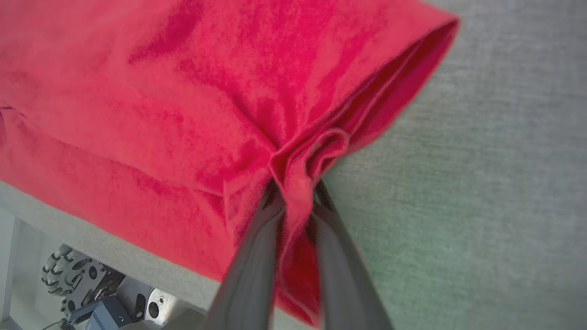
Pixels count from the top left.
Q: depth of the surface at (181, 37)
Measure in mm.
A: Approx. 103 mm.
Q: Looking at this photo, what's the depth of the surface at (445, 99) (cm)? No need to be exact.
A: Approx. 8 cm.
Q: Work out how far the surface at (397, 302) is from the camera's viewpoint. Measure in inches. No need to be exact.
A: Approx. 4 in.
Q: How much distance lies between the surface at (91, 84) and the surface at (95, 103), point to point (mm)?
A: Approx. 11 mm.
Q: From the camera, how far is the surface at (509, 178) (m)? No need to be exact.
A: Approx. 0.08 m.
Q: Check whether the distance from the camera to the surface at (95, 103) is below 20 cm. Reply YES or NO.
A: YES.
